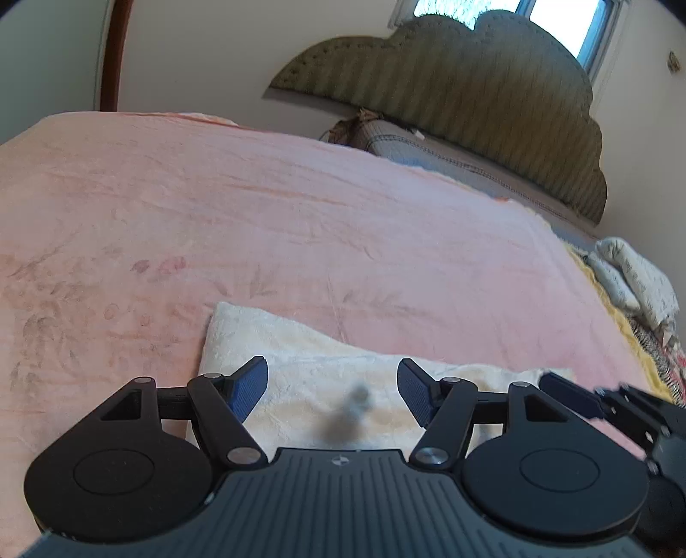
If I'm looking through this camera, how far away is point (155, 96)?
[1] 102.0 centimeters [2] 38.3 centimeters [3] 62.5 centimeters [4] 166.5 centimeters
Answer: [1]
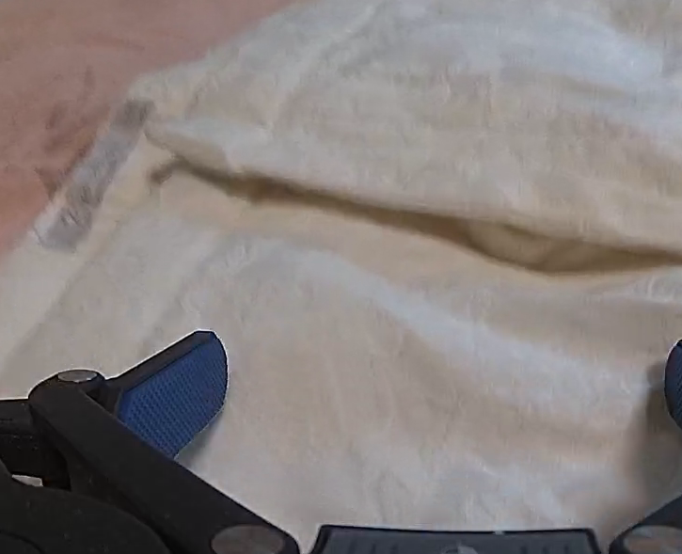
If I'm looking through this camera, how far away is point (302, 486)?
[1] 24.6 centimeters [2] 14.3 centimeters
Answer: [2]
